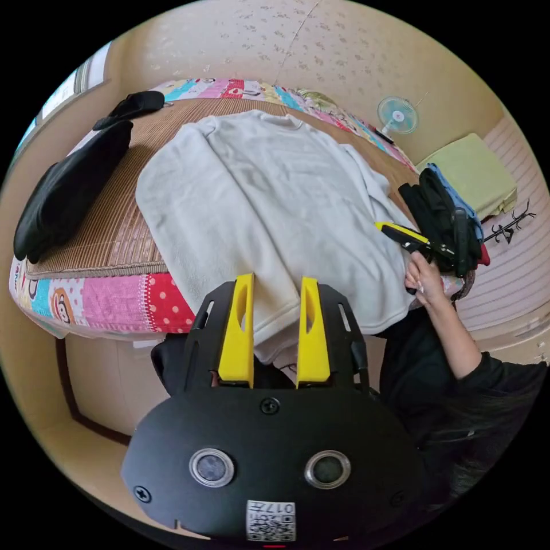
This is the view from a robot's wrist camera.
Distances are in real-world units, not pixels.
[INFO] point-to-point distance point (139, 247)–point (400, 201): 33.1 inches
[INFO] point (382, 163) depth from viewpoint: 24.4 inches
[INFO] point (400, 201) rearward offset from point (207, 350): 17.3 inches
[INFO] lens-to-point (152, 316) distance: 7.2 inches
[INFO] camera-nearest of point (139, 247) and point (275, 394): point (275, 394)
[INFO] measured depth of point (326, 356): 2.7 inches
